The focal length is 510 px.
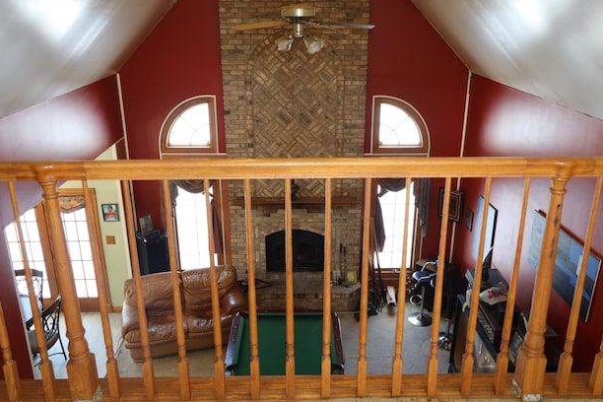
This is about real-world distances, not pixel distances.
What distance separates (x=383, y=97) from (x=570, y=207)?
3.64m

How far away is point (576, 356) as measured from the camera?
4.71 metres

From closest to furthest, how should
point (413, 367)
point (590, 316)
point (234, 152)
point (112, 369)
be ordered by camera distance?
point (112, 369) → point (590, 316) → point (413, 367) → point (234, 152)

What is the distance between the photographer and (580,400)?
6.88 feet

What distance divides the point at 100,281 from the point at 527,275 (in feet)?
16.2

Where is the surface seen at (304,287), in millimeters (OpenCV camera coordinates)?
(55, 1354, 7987)

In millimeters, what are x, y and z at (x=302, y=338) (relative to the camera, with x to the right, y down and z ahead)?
(16, 1428, 5288)

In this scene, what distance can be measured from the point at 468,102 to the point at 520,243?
248 inches

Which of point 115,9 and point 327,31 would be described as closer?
point 115,9

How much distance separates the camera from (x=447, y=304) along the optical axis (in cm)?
768

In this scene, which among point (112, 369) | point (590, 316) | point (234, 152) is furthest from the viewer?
point (234, 152)

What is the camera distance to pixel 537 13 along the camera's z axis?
3.72 m

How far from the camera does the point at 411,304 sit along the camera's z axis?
27.0ft

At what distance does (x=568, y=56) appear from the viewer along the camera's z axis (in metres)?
3.85

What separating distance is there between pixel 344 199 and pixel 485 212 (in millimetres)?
5968

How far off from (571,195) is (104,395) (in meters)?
4.31

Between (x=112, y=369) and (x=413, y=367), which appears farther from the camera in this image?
(x=413, y=367)

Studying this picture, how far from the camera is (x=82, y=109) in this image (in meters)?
6.30

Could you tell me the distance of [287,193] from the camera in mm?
1849

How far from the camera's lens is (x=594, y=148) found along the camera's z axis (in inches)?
174

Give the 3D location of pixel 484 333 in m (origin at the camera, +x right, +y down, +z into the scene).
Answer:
(1.85, 1.34, 5.16)

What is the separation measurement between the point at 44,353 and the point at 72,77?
14.3 ft

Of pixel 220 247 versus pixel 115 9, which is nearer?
pixel 115 9
